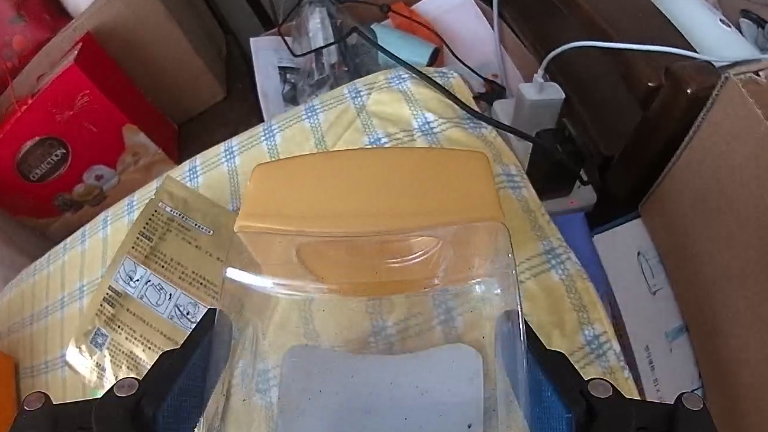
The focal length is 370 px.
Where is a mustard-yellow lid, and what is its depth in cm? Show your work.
Location: (370, 192)
Endpoints: (244, 198), (493, 183)
Span in pixels = √((493 − 244)² + (198 − 183)²) = 249 px
Physical span ≈ 8.4 cm
Depth = focal length × physical span ÷ span in pixels = 370 × 8.4 ÷ 249 = 12.5 cm
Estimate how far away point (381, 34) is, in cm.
44.3
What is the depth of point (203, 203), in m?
0.183
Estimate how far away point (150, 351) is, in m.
0.145
